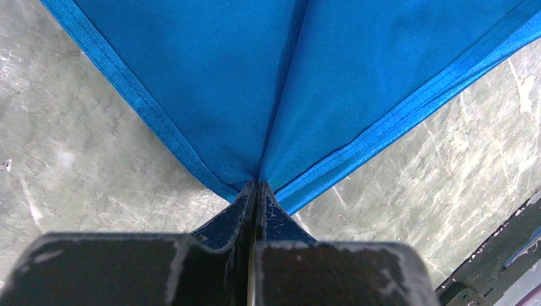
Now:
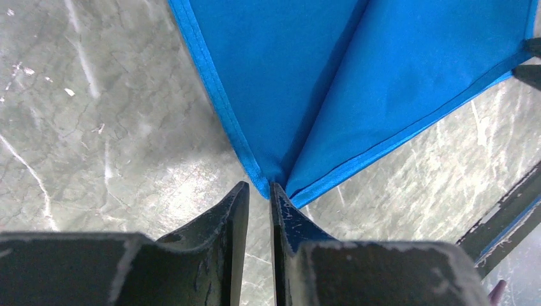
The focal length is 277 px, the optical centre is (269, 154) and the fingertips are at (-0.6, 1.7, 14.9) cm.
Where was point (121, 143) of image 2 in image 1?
[41, 177]
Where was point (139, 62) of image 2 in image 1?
[31, 78]
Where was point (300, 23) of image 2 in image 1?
out of view
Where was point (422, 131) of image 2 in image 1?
[440, 107]
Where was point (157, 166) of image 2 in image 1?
[95, 197]
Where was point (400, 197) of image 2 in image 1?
[419, 188]
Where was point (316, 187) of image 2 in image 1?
[298, 188]
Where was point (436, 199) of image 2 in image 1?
[466, 184]
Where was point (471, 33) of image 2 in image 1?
out of view
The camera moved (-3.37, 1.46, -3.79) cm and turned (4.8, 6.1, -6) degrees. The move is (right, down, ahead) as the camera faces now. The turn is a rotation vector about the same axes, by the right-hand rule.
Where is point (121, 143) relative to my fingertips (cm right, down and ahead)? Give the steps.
In image 1: (41, 177)
Lens distortion: small
With the camera's turn undone = (41, 177) rotated by (-4.8, -6.1, 6) degrees = (-18, 176)
Parallax in x = -18 − 121 = -139 px
Pixels from centre = -18 − 269 = -287 px
Depth = (focal length × move right − pixels from centre × move ahead) / parallax = (277 × (-3.37) − (-287) × (-3.79)) / (-139) = (-933.49 − 1087.73) / (-139) = -2021.22 / (-139) = 14.5 cm
Right of the camera = (x − centre x) × depth / focal length = (121 − 269) × 14.5 / 277 = -7.7 cm
Down from the camera = (y − centre y) × depth / focal length = (143 − 154) × 14.5 / 277 = -0.6 cm
Offset = (right, down, depth) − fingertips = (-7.7, -0.6, 14.5) − (-0.6, 1.7, 14.9) = (-7.1, -2.3, -0.4) cm
Between the fingers? no
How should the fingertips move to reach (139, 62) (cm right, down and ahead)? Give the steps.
In image 1: (31, 78)
Lens distortion: small
With the camera's turn undone = (31, 78) rotated by (-4.8, -6.1, 6) degrees = (-9, 68)
Parallax in x = -9 − 139 = -148 px
Pixels from centre = -9 − 269 = -278 px
Depth = (focal length × move right − pixels from centre × move ahead) / parallax = (277 × (-3.37) − (-278) × (-3.79)) / (-148) = (-933.49 − 1053.62) / (-148) = -1987.11 / (-148) = 13.4 cm
Right of the camera = (x − centre x) × depth / focal length = (139 − 269) × 13.4 / 277 = -6.3 cm
Down from the camera = (y − centre y) × depth / focal length = (62 − 154) × 13.4 / 277 = -4.5 cm
Offset = (right, down, depth) − fingertips = (-6.3, -4.5, 13.4) − (-0.6, 1.7, 14.9) = (-5.7, -6.2, -1.5) cm
Between the fingers? no
